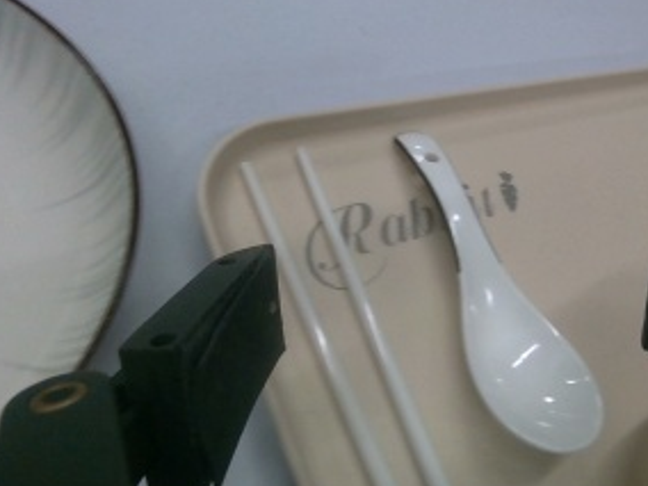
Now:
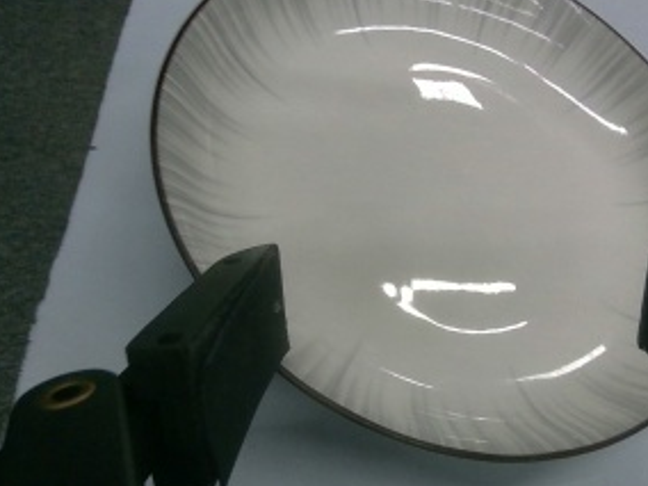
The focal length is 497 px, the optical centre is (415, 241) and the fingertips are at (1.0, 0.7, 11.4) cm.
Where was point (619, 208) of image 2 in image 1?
[47, 212]
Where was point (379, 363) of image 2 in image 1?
out of view
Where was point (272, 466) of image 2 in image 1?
out of view
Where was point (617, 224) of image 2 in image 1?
[42, 236]
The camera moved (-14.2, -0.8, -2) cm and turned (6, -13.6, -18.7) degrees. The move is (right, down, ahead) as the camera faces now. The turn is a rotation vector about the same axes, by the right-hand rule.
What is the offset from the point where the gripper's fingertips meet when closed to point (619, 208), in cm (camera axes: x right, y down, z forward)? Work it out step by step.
Same point in image 1: (47, 212)
Lens distortion: small
Corrected for the turn = (47, 212) rotated by (-6, 13.6, 18.7) degrees = (222, 180)
Shift in x = 222 - 619 = -397 px
Pixels from centre = 222 - 415 = -193 px
Depth = (focal length × move right - pixels from centre × move ahead) / shift = (497 × (-14.2) - (-193) × (-2)) / (-397) = (-7057.4 - 386) / (-397) = -7443.4 / (-397) = 18.7 cm
Right of the camera = (x - centre x) × depth / focal length = (619 - 415) × 18.7 / 497 = 7.7 cm
Down from the camera = (y - centre y) × depth / focal length = (208 - 241) × 18.7 / 497 = -1.2 cm
From the fingertips = (right, down, depth) - fingertips = (7.7, -1.2, 18.7) - (1.0, 0.7, 11.4) = (6.7, -1.9, 7.3) cm
Is that point where the fingertips would close? no
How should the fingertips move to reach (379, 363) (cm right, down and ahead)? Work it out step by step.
Same point in image 1: out of view, so can't triangulate
Depth ≈ 14.4 cm
Right of the camera = (x - centre x) × depth / focal length = (379 - 415) × 14.4 / 497 = -1.0 cm
Down from the camera = (y - centre y) × depth / focal length = (363 - 241) × 14.4 / 497 = 3.5 cm
From the fingertips = (right, down, depth) - fingertips = (-1.0, 3.5, 14.4) - (1.0, 0.7, 11.4) = (-2.0, 2.8, 3.0) cm
Is that point where the fingertips would close? no
